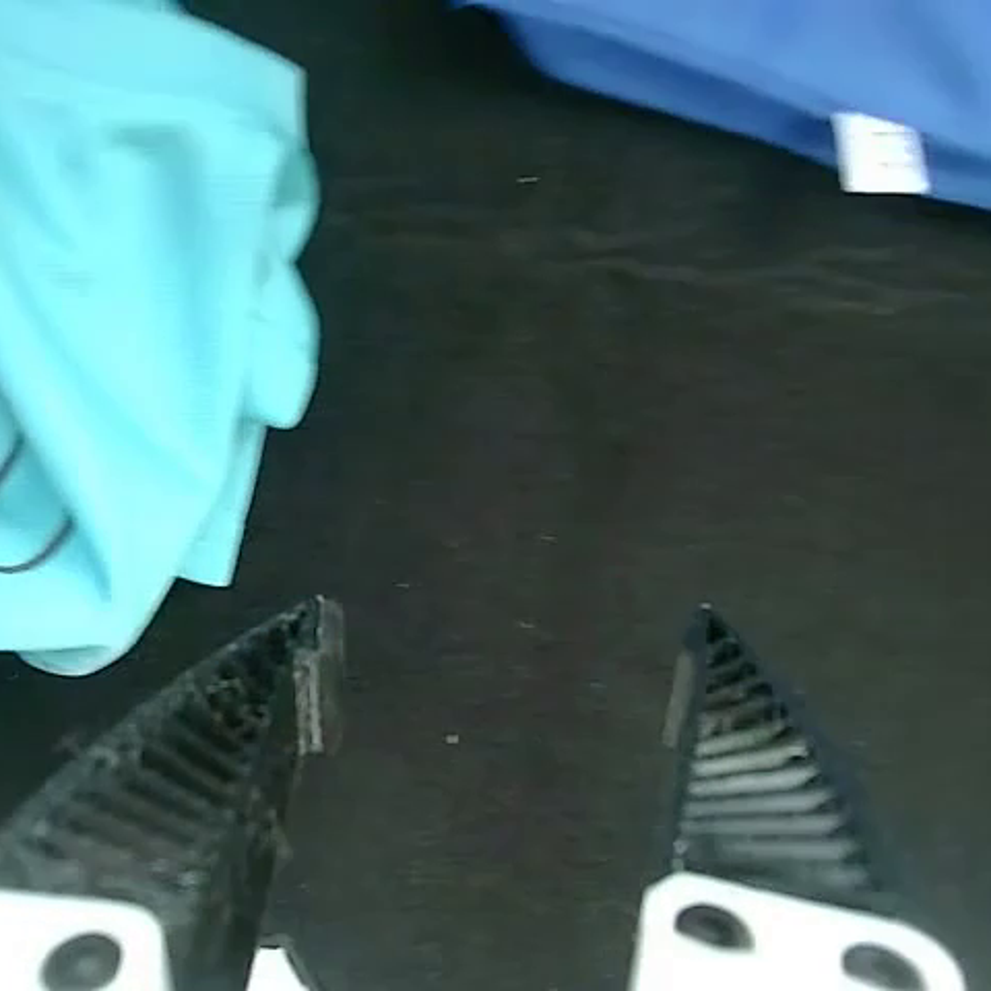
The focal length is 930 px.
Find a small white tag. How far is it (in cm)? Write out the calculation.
Position in the image: (882, 160)
Opposite edges: (837, 152), (923, 152)
Size in pixels = 923 − 837 = 86 px
True size ≈ 1.8 cm
Distance from the camera = focal length × true size / size in pixels = 930 × 1.8 / 86 = 19.5 cm
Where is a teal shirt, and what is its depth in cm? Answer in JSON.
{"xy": [15, 314], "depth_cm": 16.5}
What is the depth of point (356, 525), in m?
0.242
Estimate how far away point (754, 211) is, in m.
0.223
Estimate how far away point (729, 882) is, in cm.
8.3
